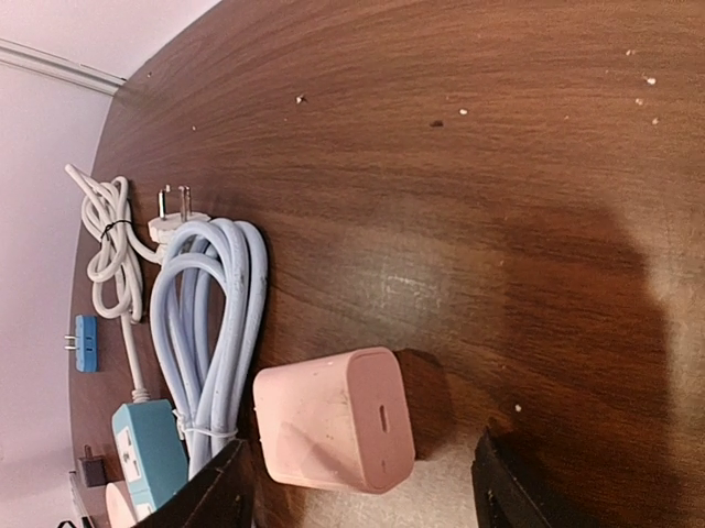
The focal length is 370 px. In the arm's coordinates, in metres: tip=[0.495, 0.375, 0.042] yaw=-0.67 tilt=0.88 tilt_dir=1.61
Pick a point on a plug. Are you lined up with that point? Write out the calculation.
Plug: pixel (162, 226)
Where the gripper would land, going straight down: (363, 461)
Offset right in the picture ≈ -0.116 m
Offset up in the picture ≈ 0.089 m
Picture right, in the arm's axes = (cos(yaw), sin(yaw)) = (cos(-0.67), sin(-0.67)) = (0.784, -0.621)
Picture up, in the arm's axes = (-sin(yaw), cos(yaw)) = (0.621, 0.784)
Move = offset right * picture right + offset up * picture up = -0.116 * (0.784, -0.621) + 0.089 * (0.621, 0.784) = (-0.036, 0.142) m
New position = tip + move = (0.495, 0.375) + (-0.036, 0.142) = (0.459, 0.517) m
Distance to move = sqrt((-0.036)^2 + 0.142^2) = 0.146 m
Lined up (within 0.02 m)? 0.146 >= 0.02, so no
